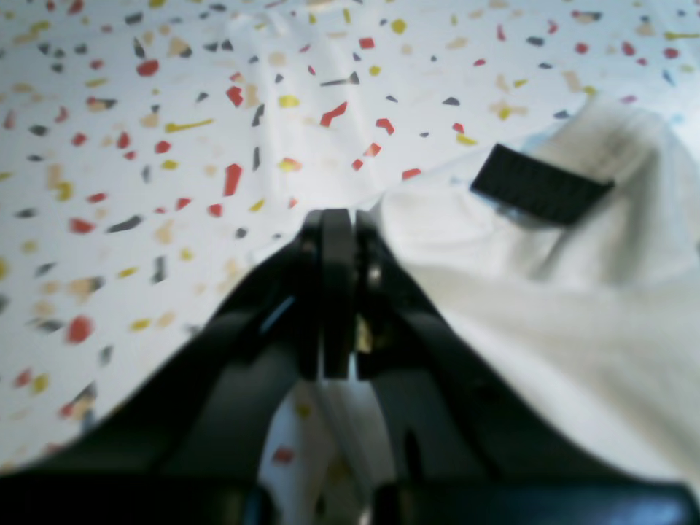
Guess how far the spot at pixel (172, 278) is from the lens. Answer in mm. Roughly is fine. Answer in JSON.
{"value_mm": 199}
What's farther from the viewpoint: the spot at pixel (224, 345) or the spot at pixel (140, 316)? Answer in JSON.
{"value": "spot at pixel (140, 316)"}
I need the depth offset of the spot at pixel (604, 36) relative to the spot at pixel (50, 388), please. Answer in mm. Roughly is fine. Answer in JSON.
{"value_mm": 53}
